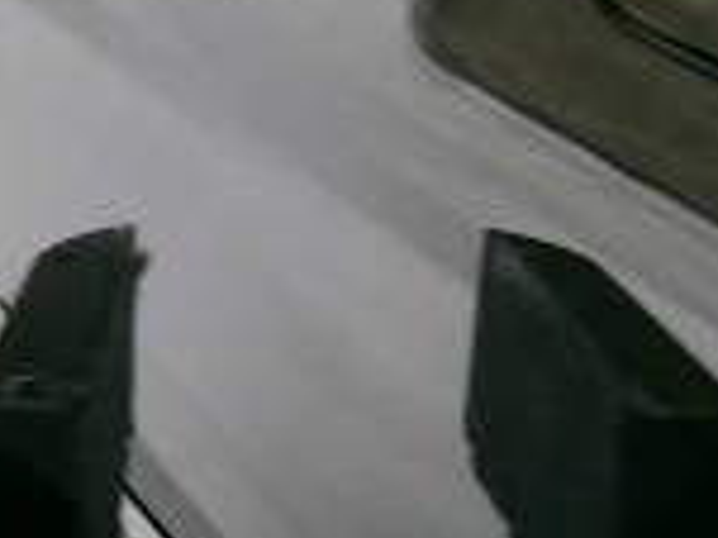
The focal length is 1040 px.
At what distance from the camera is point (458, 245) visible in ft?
0.54

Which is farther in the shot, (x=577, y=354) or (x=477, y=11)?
(x=477, y=11)

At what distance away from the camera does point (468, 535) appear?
143 millimetres

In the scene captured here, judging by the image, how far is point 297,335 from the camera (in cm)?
15.8

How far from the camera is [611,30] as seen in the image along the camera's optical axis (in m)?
0.15

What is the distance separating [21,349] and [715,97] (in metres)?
0.10

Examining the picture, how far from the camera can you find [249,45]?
0.609 feet

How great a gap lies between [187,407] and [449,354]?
0.04 metres

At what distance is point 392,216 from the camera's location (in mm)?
167

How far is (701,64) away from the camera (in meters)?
0.14

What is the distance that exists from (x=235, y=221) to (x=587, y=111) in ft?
0.19

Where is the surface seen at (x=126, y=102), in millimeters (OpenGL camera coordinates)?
(-42, 30, -181)

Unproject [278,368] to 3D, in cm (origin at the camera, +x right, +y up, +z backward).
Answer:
(-1.3, -1.5, -15.6)

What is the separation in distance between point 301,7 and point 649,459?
13.3cm

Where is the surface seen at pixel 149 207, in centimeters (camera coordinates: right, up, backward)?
(-3.5, 1.0, -17.0)

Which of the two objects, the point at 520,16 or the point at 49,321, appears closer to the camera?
the point at 49,321

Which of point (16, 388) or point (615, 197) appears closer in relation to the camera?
point (16, 388)

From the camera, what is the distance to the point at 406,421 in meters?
0.15

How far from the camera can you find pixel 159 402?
0.505ft

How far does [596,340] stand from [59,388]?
0.04 m
